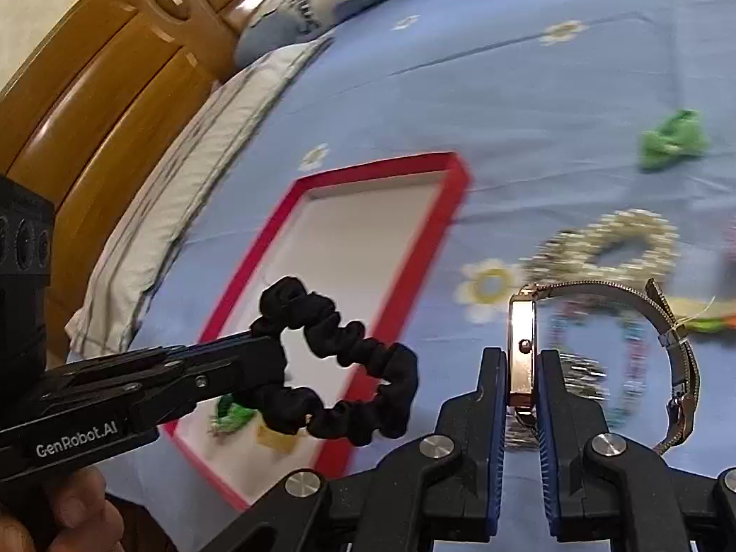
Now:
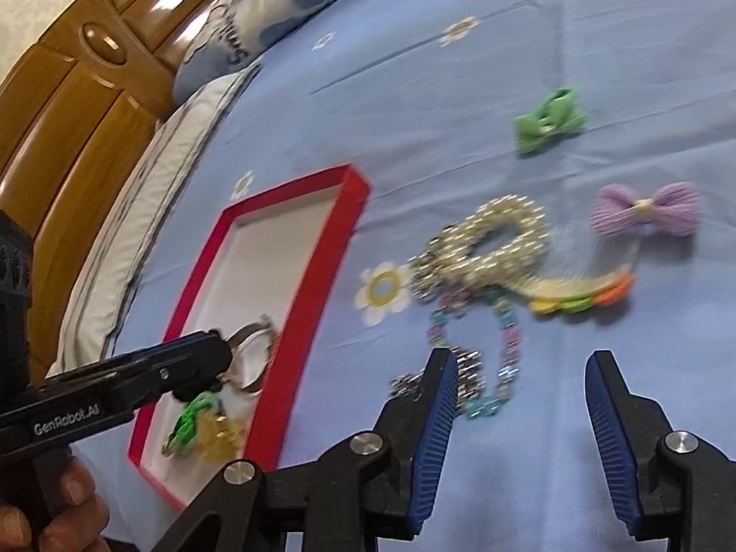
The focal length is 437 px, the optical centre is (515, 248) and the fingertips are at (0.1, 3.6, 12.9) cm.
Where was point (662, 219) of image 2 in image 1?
out of view
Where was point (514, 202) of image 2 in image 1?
[644, 216]
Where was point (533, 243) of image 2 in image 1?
[667, 261]
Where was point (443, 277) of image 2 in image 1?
[566, 282]
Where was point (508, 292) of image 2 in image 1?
[635, 306]
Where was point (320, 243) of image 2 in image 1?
[424, 229]
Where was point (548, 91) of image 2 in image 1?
[667, 110]
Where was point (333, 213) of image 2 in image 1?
[438, 200]
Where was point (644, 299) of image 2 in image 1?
out of view
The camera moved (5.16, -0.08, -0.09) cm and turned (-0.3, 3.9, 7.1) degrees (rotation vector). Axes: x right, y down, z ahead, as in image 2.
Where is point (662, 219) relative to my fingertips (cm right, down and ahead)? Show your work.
Same point in image 1: out of view, so can't triangulate
Depth ≈ 18.1 cm
Right of the camera ≈ 6.3 cm
Down from the camera ≈ -1.3 cm
Offset = (right, down, depth) - fingertips = (6.3, -1.3, 18.1) - (0.1, 3.6, 12.9) = (6.2, -4.9, 5.2) cm
Would the fingertips close on that exact spot? no
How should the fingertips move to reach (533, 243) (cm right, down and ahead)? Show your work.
Same point in image 1: (667, 261)
Lens distortion: small
Without the rotation = (667, 261) rotated by (0.3, -3.9, -7.1) degrees = (635, 242)
Disparity in x = 635 - 533 = 102 px
Pixels from centre = 635 - 515 = 120 px
Depth = (focal length · move right - pixels from centre · move ahead) / disparity = (437 · 5.16 - 120 · (-0.09)) / 102 = (2254.92 - (-10.8)) / 102 = 2265.72 / 102 = 22.2 cm
Right of the camera = (x - centre x) · depth / focal length = (533 - 515) · 22.2 / 437 = 0.9 cm
Down from the camera = (y - centre y) · depth / focal length = (243 - 248) · 22.2 / 437 = -0.3 cm
Offset = (right, down, depth) - fingertips = (0.9, -0.3, 22.2) - (0.1, 3.6, 12.9) = (0.8, -3.9, 9.3) cm
Would the fingertips close on that exact spot? no
